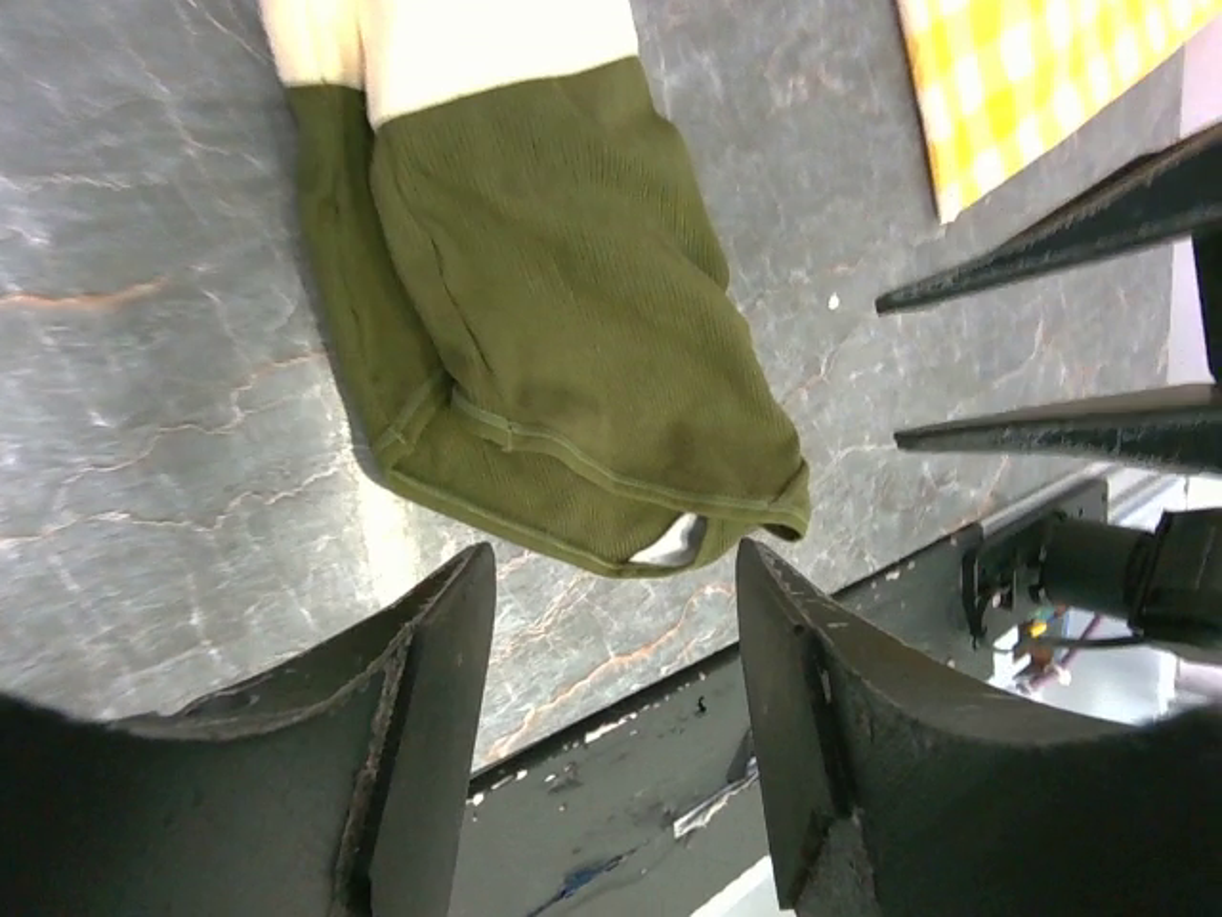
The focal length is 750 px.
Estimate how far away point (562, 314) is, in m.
0.270
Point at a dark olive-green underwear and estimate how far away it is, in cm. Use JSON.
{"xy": [554, 381], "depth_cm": 27.2}
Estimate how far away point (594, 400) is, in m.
0.284
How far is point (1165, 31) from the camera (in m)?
0.545
